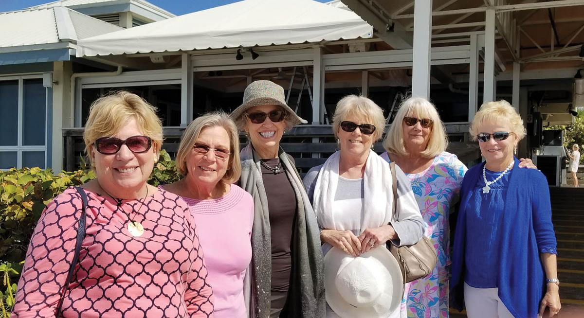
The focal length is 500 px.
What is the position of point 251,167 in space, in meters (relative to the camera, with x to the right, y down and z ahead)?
(-0.20, 0.04, 2.51)

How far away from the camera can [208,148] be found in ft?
7.19

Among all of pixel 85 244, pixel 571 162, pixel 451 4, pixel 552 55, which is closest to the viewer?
pixel 85 244

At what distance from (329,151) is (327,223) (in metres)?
4.44

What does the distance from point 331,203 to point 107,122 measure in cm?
120

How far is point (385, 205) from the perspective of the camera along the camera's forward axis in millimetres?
2516

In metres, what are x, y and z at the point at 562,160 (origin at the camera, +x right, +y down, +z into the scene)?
(10.60, 0.05, 19.66)

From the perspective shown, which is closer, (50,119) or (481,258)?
(481,258)

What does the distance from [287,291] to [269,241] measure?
0.98ft

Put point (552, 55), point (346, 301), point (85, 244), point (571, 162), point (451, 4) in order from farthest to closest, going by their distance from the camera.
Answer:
point (571, 162)
point (552, 55)
point (451, 4)
point (346, 301)
point (85, 244)

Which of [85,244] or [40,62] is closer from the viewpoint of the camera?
[85,244]

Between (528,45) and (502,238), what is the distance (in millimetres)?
7977

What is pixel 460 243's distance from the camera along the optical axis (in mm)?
2729

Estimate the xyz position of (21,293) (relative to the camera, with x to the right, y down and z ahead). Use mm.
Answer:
(-835, 415, 1548)

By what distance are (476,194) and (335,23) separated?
14.5 ft

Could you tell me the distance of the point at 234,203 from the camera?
2.29 metres

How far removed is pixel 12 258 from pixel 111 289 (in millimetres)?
1969

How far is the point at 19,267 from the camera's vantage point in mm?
3039

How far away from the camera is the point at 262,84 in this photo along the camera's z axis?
8.38 feet

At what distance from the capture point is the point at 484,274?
102 inches

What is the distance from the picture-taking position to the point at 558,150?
19297 millimetres

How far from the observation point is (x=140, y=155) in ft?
5.99

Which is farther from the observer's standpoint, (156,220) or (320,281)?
(320,281)
